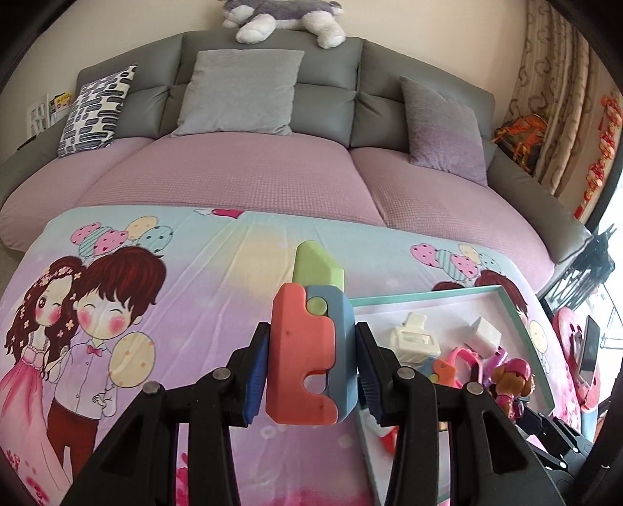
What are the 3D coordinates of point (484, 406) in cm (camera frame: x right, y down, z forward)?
(5.8, 4.6, 5.3)

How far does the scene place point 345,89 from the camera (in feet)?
2.492

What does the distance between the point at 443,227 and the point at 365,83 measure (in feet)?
2.420

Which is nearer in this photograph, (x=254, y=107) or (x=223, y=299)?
(x=223, y=299)

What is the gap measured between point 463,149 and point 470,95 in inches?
16.87

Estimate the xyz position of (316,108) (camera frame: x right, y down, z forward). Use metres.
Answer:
(0.023, -0.588, 0.740)

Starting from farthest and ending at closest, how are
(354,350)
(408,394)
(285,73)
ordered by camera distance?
(285,73), (354,350), (408,394)

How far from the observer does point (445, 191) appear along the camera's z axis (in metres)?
0.590

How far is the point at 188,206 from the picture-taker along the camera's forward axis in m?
0.384

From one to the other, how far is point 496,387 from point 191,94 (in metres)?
0.993

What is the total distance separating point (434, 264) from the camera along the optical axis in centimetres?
35.1

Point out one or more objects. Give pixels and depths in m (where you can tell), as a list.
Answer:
- patterned cushion (95, 111)
- plush dog (284, 17)
- grey cushion (239, 91): 0.590 m
- lilac cushion (444, 124): 0.672 m
- folding toy knife (307, 350): 0.104 m

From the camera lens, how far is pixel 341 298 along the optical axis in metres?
0.118

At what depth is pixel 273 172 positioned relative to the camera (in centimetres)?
49.0

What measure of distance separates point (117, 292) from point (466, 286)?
0.500 meters

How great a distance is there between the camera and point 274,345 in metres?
0.106

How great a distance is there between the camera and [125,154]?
0.583 metres

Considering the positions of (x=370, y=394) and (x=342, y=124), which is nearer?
(x=370, y=394)
